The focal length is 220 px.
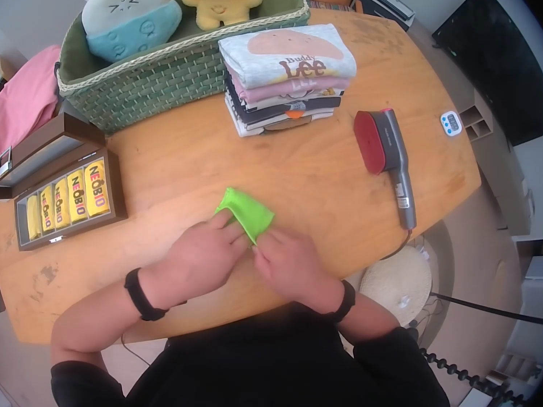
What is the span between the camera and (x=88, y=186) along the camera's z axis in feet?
0.912

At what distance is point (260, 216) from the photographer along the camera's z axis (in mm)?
329

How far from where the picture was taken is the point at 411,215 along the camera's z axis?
38.9 centimetres

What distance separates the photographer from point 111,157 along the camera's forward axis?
0.986 ft

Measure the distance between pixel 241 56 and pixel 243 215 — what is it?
21.7cm

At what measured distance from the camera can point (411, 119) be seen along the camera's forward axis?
18.49 inches

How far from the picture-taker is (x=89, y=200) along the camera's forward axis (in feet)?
0.906

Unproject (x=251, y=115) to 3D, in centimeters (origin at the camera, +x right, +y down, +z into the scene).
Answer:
(-2.7, -13.1, 31.4)

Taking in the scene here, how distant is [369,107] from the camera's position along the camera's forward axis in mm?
442

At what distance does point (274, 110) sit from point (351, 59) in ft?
0.482

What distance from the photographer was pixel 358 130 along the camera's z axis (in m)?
0.401

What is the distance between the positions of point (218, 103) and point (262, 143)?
4.50 inches

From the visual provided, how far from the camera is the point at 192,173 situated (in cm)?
36.1

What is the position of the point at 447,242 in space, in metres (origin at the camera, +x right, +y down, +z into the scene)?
(1.473, 0.314, 1.384)

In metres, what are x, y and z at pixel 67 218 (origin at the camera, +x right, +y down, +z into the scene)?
(-0.356, 0.027, 0.266)
